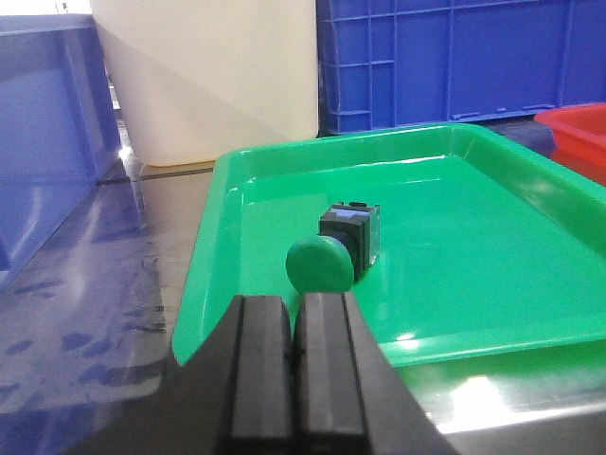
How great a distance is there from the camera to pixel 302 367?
8.4cm

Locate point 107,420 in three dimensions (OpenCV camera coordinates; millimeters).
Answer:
(-80, 92, 206)

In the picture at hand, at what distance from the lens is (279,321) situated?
9.5 centimetres

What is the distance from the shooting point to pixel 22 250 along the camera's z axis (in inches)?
13.48

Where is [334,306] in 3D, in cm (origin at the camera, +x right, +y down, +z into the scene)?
(0.9, 2.1, 10.0)

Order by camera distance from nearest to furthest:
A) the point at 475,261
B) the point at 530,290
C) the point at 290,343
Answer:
the point at 290,343, the point at 530,290, the point at 475,261

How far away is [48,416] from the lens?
211 millimetres

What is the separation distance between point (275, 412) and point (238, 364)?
0.54 inches

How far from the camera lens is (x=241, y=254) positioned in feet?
1.082

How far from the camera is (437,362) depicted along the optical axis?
0.200 meters

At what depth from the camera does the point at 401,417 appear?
0.069 m

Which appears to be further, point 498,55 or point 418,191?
point 498,55

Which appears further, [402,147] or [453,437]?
[402,147]

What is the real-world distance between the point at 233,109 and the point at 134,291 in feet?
0.895

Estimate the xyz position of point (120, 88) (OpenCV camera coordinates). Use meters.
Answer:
(-0.185, -0.130, 0.508)

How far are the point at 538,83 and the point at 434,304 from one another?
0.435m

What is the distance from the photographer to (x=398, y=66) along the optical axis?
21.50 inches

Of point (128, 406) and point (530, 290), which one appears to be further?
point (530, 290)

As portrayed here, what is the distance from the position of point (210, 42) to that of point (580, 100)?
453 millimetres

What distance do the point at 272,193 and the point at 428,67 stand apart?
26.2 cm

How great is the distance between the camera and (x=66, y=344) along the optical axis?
257 mm

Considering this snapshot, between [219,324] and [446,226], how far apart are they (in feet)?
0.889

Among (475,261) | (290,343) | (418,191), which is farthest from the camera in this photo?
(418,191)
